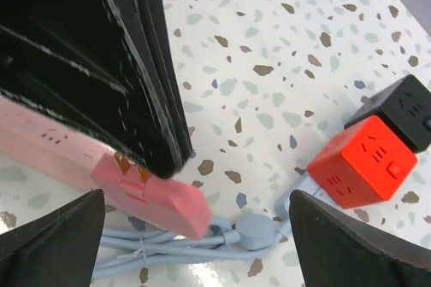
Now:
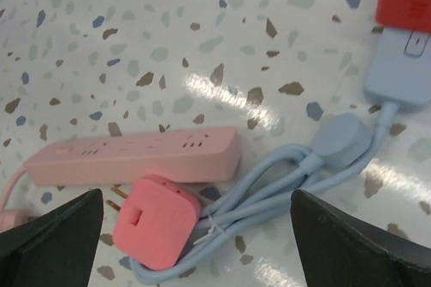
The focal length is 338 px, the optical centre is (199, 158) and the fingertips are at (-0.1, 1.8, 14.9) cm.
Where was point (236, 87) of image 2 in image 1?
[196, 151]
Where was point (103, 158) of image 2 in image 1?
[63, 153]
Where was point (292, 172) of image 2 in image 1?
[213, 237]
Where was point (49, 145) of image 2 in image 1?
out of view
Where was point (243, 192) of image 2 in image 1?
[174, 236]
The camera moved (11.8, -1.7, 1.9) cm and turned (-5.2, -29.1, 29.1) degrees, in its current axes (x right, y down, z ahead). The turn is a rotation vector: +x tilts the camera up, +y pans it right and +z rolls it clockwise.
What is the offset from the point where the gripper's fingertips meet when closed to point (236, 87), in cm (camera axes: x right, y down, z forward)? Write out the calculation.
Match in image 1: (196, 151)
Lens distortion: small
With the camera's turn undone = (196, 151) rotated by (5.2, 29.1, -29.1) degrees = (363, 73)
Shift in x = 363 - 236 = 127 px
Pixels from centre = 363 - 199 = 164 px
Depth = (focal length * move right - pixels from centre * move ahead) / shift = (338 * 11.8 - 164 * 1.9) / 127 = (3988.4 - 311.6) / 127 = 3676.8 / 127 = 29.0 cm
Right of the camera = (x - centre x) * depth / focal length = (236 - 199) * 29.0 / 338 = 3.2 cm
Down from the camera = (y - centre y) * depth / focal length = (87 - 158) * 29.0 / 338 = -6.1 cm
From the fingertips = (right, down, depth) - fingertips = (3.2, -6.1, 29.0) - (-0.1, 1.8, 14.9) = (3.3, -7.9, 14.1) cm
If I closed now, would that point be between the fingertips? no
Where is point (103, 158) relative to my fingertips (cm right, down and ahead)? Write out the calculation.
Match in image 1: (63, 153)
Lens distortion: small
With the camera's turn undone = (63, 153) rotated by (5.2, 29.1, -29.1) degrees = (241, 145)
Shift in x = 241 - 103 = 138 px
Pixels from centre = 241 - 199 = 42 px
Depth = (focal length * move right - pixels from centre * move ahead) / shift = (338 * 11.8 - 42 * 1.9) / 138 = (3988.4 - 79.8) / 138 = 3908.6 / 138 = 28.3 cm
Right of the camera = (x - centre x) * depth / focal length = (103 - 199) * 28.3 / 338 = -8.0 cm
Down from the camera = (y - centre y) * depth / focal length = (158 - 158) * 28.3 / 338 = 0.0 cm
From the fingertips = (right, down, depth) - fingertips = (-8.0, 0.0, 28.3) - (-0.1, 1.8, 14.9) = (-7.9, -1.8, 13.4) cm
If I closed now, would that point be between the fingertips? no
